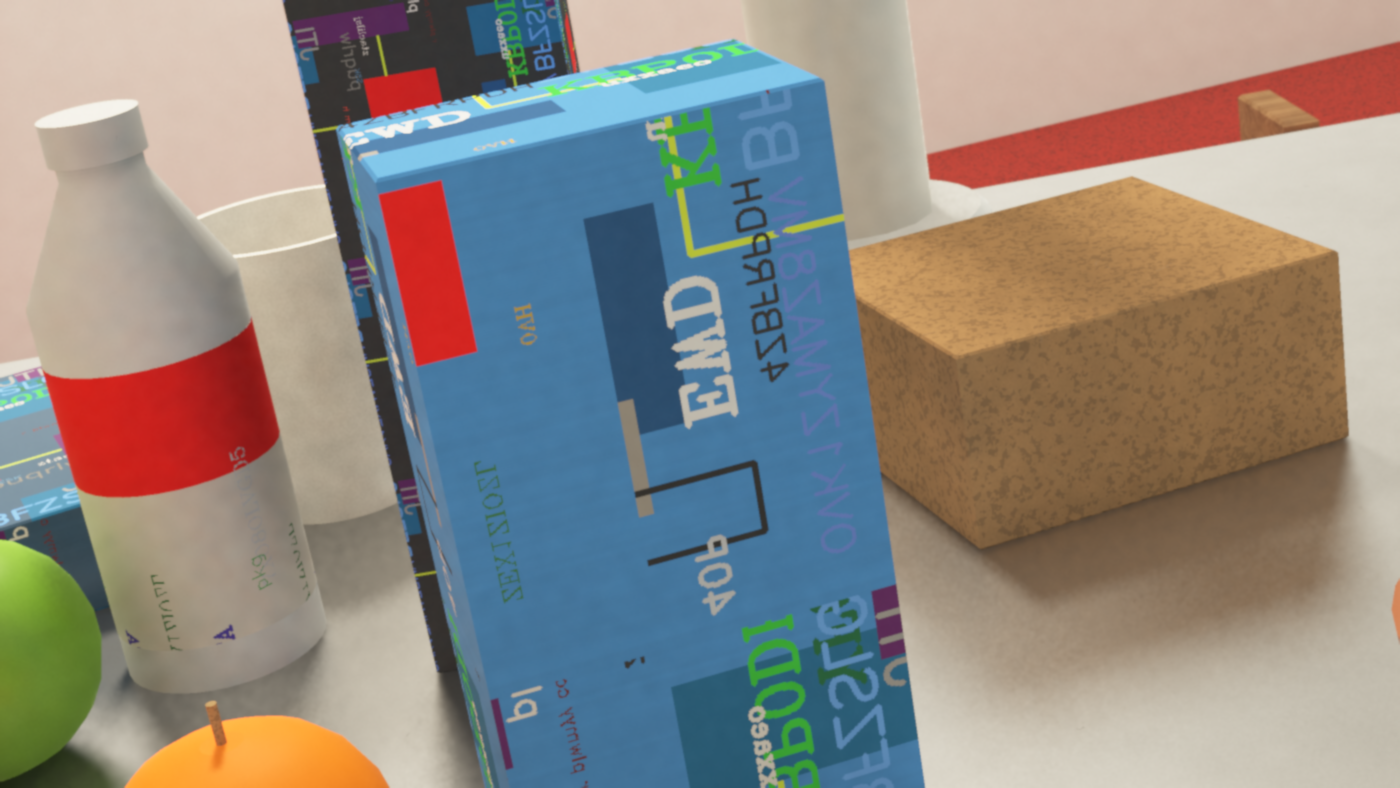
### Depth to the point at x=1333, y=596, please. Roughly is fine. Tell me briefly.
23 inches, roughly.

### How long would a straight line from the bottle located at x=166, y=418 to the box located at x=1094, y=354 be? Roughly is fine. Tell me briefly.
Roughly 11 inches in a straight line.

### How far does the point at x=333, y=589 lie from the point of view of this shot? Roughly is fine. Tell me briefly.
Roughly 28 inches from the viewpoint.

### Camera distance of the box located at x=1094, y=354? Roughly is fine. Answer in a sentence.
It's roughly 26 inches from the lens.

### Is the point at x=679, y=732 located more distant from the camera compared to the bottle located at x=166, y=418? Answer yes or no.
No

